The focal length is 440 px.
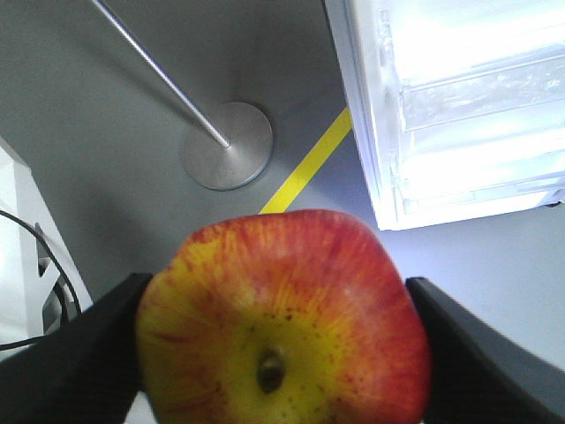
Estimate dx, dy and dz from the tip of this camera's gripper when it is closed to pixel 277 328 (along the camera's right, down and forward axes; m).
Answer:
(-0.002, -0.003, -0.027)

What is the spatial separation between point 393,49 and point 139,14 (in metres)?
1.432

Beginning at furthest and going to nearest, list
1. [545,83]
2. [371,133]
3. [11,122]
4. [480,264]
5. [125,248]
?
[11,122] → [125,248] → [480,264] → [371,133] → [545,83]

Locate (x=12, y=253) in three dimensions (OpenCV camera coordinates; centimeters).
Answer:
(-27.8, 5.5, 45.2)

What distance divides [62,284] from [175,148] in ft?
2.754

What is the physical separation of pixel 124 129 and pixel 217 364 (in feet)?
4.615

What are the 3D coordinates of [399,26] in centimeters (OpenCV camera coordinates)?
(9.5, -14.4, 36.7)

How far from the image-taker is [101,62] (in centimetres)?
151.8

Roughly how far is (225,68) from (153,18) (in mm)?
392

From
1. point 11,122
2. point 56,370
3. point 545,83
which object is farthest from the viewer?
point 11,122

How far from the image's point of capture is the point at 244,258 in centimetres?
9.6

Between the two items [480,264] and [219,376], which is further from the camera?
[480,264]

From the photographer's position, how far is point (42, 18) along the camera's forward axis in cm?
170.7

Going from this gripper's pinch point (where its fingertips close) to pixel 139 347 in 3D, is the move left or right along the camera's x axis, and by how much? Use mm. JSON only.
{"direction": "left", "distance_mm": 34}

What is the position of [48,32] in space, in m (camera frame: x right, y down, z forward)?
(-0.893, -0.631, 1.666)

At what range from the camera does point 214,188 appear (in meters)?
1.213

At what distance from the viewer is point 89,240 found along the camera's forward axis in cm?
128.1

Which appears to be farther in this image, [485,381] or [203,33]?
[203,33]

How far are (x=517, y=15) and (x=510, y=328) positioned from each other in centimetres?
74.1

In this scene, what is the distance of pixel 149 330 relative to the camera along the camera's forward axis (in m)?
0.099

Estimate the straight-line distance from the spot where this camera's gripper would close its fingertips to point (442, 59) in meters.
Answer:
0.358

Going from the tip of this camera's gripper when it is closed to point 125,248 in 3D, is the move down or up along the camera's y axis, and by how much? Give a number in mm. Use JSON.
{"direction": "down", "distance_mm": 110}

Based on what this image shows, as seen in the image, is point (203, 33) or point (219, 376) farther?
point (203, 33)

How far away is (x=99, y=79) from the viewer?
1494 millimetres

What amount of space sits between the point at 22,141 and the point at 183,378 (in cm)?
167.5

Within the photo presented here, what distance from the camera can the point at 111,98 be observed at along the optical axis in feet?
4.745

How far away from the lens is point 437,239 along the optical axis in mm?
1028
